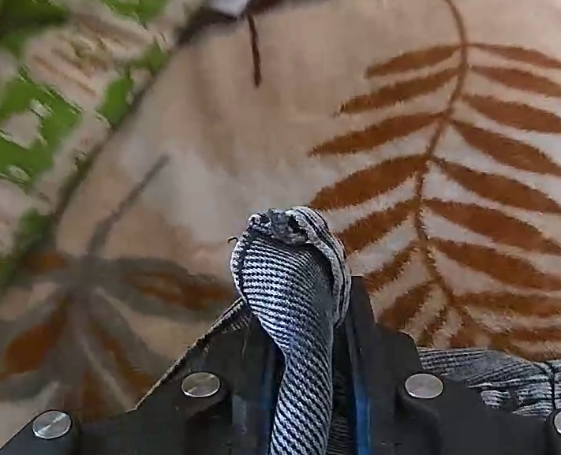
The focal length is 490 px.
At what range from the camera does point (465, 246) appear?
0.545ft

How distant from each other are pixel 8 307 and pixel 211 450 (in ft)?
0.542

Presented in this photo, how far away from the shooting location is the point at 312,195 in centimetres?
18.6

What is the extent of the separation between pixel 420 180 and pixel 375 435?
0.410ft

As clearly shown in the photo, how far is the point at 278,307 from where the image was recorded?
90mm

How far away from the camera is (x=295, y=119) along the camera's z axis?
0.198 m

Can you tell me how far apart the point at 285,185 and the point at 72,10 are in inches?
4.65

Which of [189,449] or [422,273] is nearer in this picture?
[189,449]

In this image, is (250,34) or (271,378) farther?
(250,34)

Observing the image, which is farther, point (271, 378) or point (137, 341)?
point (137, 341)

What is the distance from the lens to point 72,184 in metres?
0.205

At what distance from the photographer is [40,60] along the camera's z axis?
0.585 ft

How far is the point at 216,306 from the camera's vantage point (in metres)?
0.181

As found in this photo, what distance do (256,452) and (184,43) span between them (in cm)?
20.2

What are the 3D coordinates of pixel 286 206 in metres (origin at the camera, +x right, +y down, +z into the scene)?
(0.002, -0.008, 0.187)

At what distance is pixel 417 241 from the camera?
6.74 inches

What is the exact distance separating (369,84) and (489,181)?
0.065m

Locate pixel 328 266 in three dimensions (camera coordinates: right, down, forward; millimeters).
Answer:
(9, 8, 96)

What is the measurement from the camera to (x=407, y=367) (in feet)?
0.280

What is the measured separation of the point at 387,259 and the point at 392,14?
114mm

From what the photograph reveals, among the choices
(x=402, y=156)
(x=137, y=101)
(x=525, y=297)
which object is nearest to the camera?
(x=525, y=297)

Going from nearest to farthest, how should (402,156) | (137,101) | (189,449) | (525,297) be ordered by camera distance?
1. (189,449)
2. (525,297)
3. (402,156)
4. (137,101)

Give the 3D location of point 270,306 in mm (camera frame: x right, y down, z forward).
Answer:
(-2, 15, 90)
